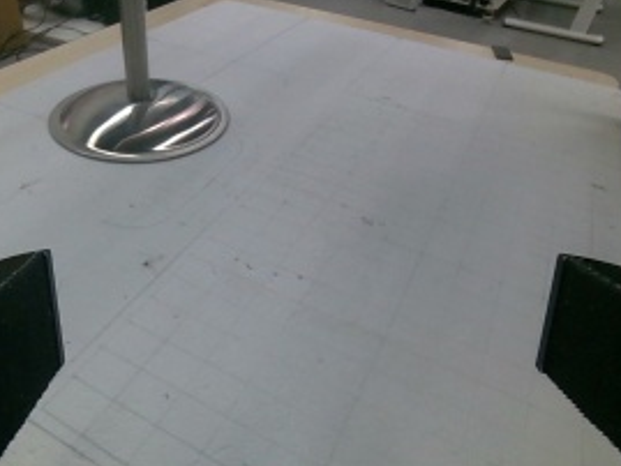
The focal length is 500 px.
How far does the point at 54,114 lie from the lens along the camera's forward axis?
399mm

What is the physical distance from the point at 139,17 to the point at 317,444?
1.056 feet

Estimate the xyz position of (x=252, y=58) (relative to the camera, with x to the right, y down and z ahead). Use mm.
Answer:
(-64, -190, 546)

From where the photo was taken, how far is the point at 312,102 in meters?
0.478

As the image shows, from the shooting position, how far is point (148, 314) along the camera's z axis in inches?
10.10

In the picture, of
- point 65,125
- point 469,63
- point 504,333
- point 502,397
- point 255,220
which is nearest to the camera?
point 502,397

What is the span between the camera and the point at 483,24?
3004mm

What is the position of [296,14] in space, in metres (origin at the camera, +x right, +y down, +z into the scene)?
(-0.020, -0.292, 0.679)

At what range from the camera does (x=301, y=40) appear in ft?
1.979

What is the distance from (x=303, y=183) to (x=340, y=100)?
0.499ft

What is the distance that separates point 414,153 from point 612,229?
0.487 ft

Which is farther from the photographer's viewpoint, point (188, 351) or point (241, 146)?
point (241, 146)

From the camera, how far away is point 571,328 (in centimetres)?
9.0

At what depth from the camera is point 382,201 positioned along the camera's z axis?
364 mm

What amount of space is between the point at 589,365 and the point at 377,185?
0.299 meters

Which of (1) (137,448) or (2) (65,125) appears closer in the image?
(1) (137,448)

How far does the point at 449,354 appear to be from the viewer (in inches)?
10.45

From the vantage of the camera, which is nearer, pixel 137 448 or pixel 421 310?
pixel 137 448

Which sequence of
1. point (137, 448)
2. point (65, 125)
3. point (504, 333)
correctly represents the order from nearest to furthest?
point (137, 448) < point (504, 333) < point (65, 125)

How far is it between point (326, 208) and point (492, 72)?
0.344m

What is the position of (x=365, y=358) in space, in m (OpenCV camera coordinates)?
(0.027, 0.063, 0.256)

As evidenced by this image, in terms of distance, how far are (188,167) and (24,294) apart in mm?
304

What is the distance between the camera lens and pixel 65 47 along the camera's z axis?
521 millimetres
